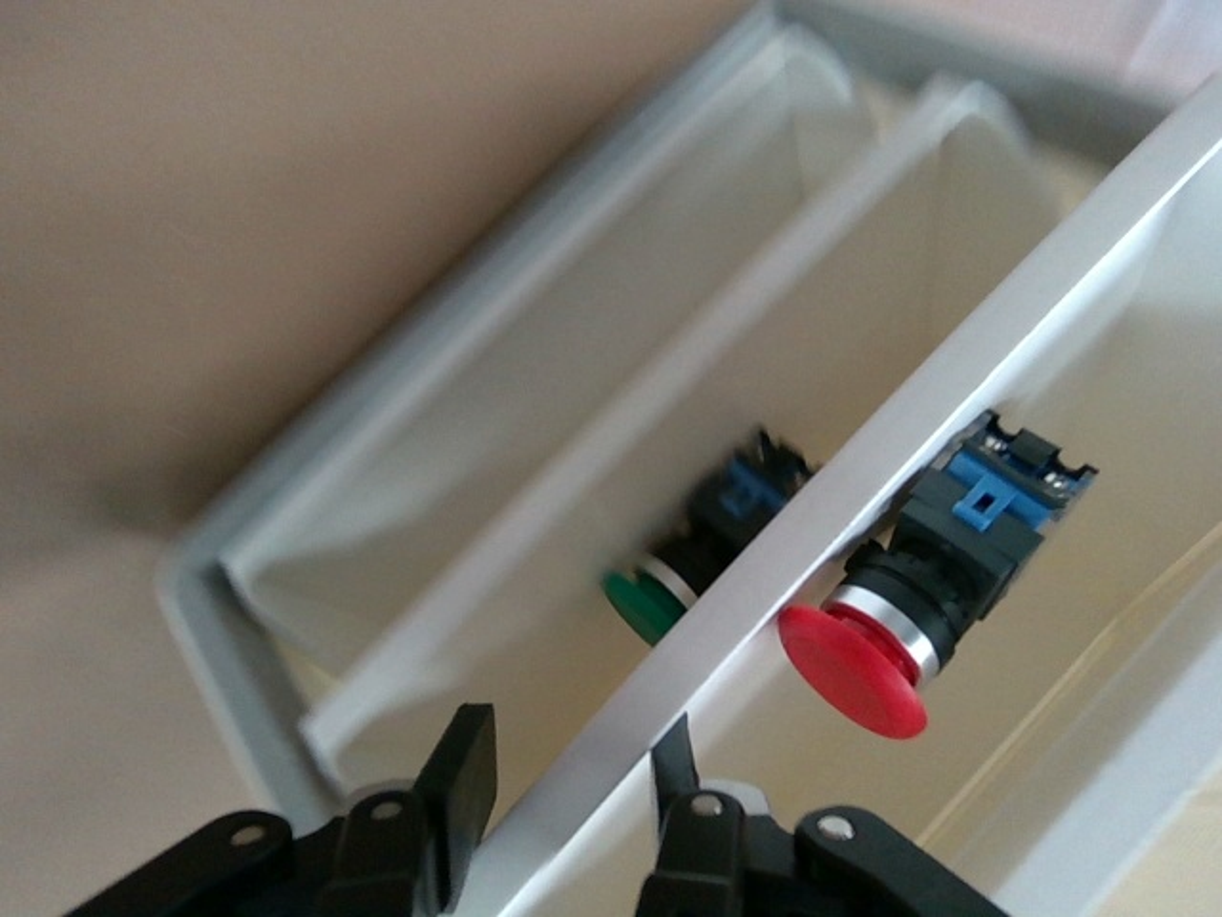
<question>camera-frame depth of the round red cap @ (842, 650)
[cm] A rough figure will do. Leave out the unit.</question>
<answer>15</answer>
